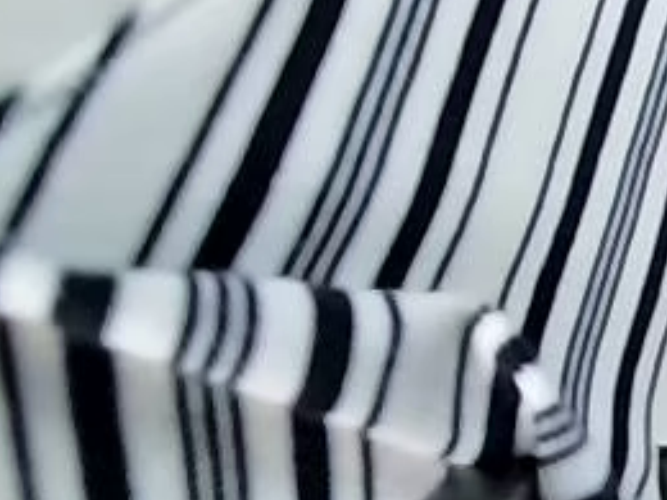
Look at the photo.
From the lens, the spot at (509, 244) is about 5.3 in away.
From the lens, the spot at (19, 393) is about 3.9 in away.
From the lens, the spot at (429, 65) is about 5.3 in away.
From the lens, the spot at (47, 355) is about 3.9 in away.
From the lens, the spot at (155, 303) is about 4.0 in away.
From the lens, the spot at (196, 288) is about 4.1 in away.
